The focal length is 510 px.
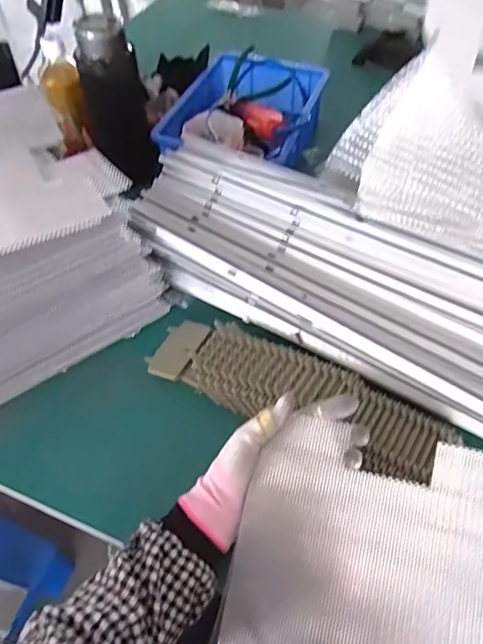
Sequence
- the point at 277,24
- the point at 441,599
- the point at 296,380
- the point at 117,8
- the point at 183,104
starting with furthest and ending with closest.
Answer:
the point at 117,8
the point at 277,24
the point at 183,104
the point at 296,380
the point at 441,599

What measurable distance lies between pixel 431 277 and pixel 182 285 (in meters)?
0.313

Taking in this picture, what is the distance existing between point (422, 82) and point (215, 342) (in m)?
0.359

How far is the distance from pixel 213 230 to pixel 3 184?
1.233 feet

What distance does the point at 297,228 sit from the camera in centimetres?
61.3

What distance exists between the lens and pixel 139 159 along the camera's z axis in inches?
33.62

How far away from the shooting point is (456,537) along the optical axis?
0.443m

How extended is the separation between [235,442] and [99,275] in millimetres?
255

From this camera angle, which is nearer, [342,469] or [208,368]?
[342,469]

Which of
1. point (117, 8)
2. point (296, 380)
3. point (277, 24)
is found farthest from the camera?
point (117, 8)

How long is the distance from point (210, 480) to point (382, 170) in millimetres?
345

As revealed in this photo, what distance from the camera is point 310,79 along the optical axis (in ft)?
3.049

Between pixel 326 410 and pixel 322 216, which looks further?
pixel 322 216

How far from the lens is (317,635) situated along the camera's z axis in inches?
17.30

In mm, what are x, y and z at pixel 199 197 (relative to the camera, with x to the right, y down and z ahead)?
(-52, -157, 662)

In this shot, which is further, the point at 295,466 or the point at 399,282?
the point at 399,282

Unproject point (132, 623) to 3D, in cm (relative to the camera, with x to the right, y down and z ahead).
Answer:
(-8.4, 23.4, 38.6)

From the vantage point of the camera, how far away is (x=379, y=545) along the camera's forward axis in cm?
45.3

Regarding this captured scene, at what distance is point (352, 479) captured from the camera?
46.9 centimetres

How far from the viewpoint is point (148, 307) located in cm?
66.3

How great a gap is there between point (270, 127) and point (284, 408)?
1.699 ft

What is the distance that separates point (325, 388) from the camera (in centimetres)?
55.9

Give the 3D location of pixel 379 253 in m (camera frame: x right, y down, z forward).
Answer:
(0.167, -0.082, 0.609)
